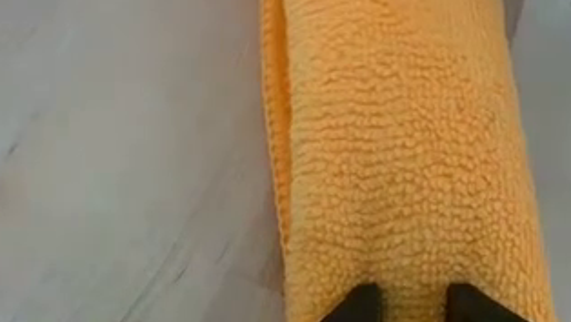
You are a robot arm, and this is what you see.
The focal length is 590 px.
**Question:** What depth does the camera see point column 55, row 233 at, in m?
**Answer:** 0.114 m

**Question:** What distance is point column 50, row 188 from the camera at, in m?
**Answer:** 0.117 m

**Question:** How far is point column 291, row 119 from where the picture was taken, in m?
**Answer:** 0.123 m

